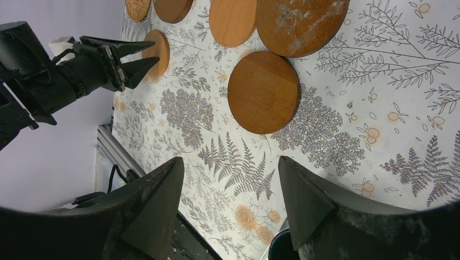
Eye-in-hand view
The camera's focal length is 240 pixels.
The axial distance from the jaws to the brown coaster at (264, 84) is 16 centimetres.
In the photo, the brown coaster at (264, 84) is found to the right of the gripper.
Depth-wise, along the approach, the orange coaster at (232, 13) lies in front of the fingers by 25 centimetres.
